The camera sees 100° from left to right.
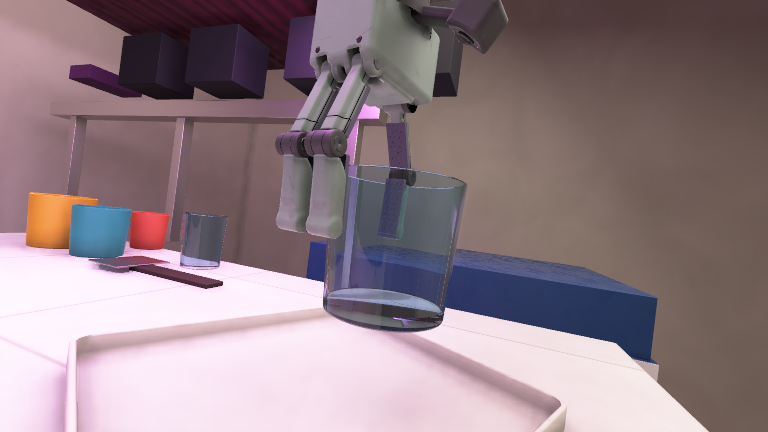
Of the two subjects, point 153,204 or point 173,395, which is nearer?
point 173,395

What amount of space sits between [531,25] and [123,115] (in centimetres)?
209.5

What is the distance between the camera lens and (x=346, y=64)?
19.9 centimetres

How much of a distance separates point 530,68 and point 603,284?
64.12 inches

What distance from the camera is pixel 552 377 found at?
12.58 inches

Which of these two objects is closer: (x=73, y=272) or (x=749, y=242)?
(x=73, y=272)

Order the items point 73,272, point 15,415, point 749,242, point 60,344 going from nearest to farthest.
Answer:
point 15,415 < point 60,344 < point 73,272 < point 749,242

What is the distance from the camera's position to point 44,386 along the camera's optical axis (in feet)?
0.693

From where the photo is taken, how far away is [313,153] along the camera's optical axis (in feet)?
0.590

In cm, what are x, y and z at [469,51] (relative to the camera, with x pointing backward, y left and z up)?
(-203.7, -53.8, 103.4)

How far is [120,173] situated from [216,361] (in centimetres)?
197.6

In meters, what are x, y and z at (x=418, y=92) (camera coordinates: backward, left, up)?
(-0.234, -0.025, 0.089)

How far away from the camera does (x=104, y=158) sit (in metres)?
1.656

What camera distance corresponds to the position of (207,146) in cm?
221.4

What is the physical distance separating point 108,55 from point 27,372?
201.7cm

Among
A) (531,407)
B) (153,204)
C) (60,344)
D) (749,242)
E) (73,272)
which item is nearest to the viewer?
(531,407)

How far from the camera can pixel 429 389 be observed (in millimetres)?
260

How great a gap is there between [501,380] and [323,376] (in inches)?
5.69

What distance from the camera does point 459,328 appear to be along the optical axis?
438mm

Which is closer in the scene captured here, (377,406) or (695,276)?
(377,406)

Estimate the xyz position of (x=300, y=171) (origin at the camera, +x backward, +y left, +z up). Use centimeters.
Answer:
(-19.1, 4.9, 2.6)

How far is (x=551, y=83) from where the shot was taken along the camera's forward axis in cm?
187.2

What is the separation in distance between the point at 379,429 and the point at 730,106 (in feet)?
7.580
